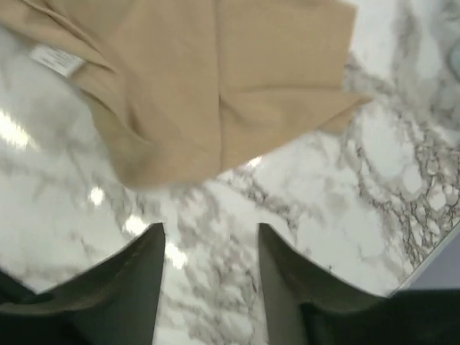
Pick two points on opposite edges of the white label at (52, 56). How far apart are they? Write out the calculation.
True size ≈ 3.5 cm
Opposite edges: (35, 48), (77, 69)
Size in pixels = √((77 - 35)² + (69 - 48)²) = 47 px
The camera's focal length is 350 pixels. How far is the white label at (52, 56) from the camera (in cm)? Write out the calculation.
Distance = focal length · true size / size in pixels = 350 · 3.5 / 47 = 26.1 cm
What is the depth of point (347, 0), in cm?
32.4
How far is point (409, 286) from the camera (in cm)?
41.3
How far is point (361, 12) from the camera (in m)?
0.329
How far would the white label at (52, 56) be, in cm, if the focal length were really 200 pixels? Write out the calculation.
Distance = focal length · true size / size in pixels = 200 · 3.5 / 47 = 14.9 cm
